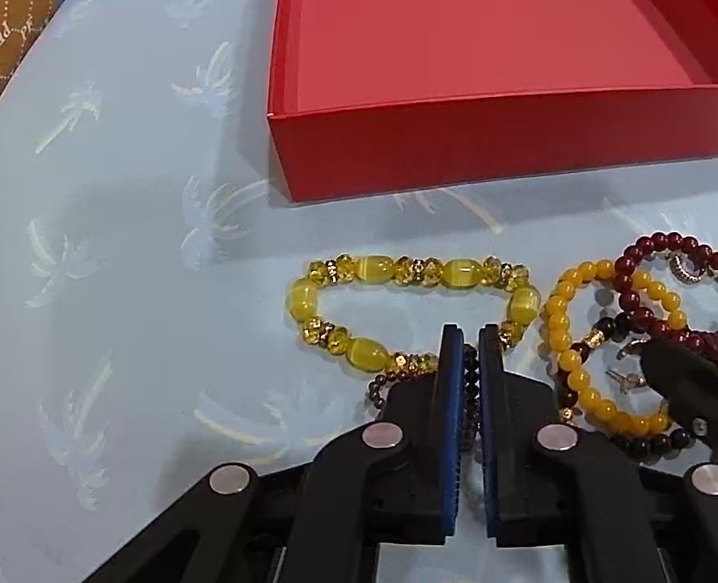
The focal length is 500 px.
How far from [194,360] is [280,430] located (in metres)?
0.041

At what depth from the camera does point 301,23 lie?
0.806ft

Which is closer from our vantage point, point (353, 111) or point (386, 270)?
point (353, 111)

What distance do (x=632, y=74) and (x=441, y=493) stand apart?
242 millimetres

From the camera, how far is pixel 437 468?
0.080 m

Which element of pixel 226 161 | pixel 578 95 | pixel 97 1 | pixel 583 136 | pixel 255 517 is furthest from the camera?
pixel 97 1

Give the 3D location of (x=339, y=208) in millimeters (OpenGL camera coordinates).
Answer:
(-8, 33, -195)

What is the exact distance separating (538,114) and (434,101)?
0.040m

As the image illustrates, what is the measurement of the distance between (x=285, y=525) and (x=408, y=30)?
243mm

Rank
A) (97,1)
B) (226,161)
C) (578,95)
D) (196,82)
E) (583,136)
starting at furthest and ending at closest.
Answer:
(97,1) > (196,82) > (226,161) > (583,136) > (578,95)

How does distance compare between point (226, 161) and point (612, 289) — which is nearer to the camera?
point (612, 289)

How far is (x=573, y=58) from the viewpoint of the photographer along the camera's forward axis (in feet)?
0.734

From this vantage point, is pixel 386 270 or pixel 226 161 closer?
pixel 386 270

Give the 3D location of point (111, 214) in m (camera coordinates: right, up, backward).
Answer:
(-0.113, 0.029, -0.203)

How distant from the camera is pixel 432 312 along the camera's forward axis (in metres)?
0.175

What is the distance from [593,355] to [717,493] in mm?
110

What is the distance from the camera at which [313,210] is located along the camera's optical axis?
0.643ft

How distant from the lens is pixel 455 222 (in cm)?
18.8

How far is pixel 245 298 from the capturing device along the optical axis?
0.183 m

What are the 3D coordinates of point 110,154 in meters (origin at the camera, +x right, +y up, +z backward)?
(-0.126, 0.060, -0.218)

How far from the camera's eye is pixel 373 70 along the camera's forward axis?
0.226 m

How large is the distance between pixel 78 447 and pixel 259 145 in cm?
14.9

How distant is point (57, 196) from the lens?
0.209 meters
